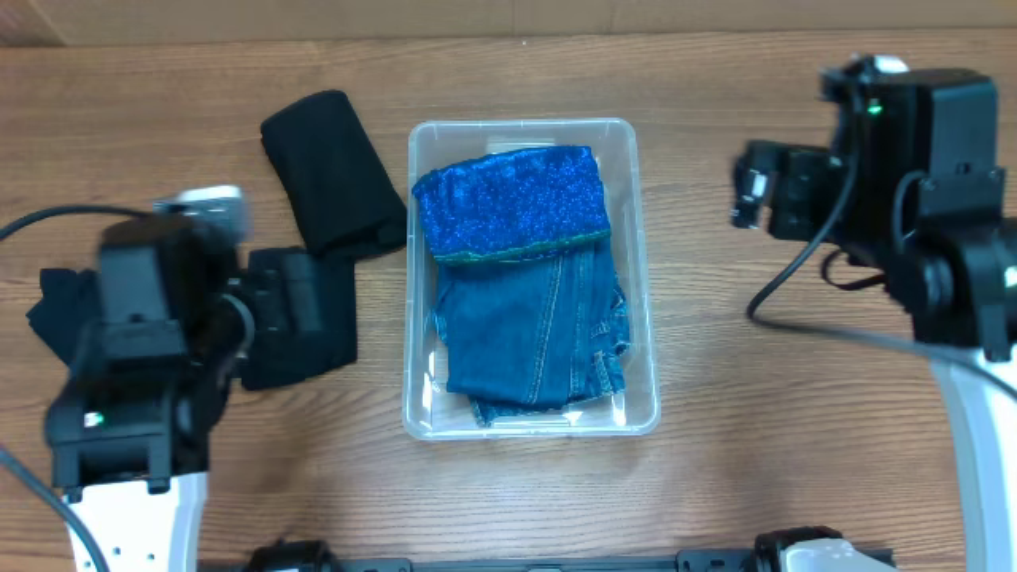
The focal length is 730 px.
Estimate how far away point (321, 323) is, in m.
0.602
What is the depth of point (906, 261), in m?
0.386
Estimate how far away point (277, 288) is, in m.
0.569
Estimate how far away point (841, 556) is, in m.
0.621
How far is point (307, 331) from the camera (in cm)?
60.4
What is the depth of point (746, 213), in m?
0.560
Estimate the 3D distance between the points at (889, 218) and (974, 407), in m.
0.122
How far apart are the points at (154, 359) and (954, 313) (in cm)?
45.8
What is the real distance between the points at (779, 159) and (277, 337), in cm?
41.0
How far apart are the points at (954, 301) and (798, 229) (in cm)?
17.6
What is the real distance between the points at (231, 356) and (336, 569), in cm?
30.0
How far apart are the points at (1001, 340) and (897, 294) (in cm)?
5.5
